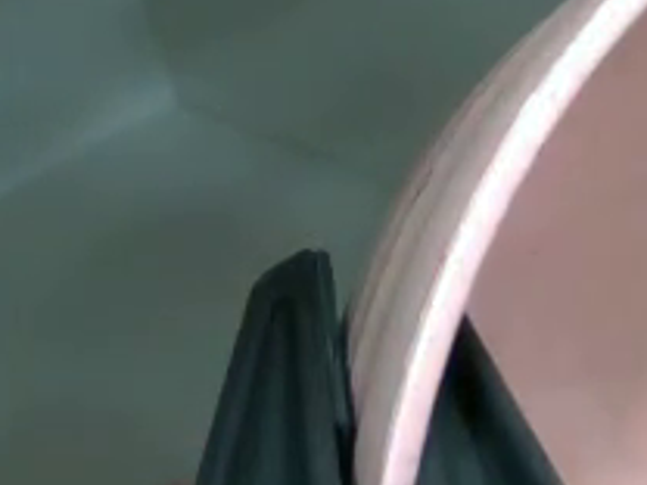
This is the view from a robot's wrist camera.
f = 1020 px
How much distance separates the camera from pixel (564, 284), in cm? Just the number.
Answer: 15.5
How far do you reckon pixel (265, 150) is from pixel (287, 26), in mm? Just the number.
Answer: 77
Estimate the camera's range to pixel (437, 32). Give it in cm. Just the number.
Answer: 46.6
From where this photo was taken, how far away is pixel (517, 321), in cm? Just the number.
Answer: 15.2
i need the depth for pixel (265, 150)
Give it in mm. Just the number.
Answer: 581
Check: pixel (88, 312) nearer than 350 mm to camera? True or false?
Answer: False
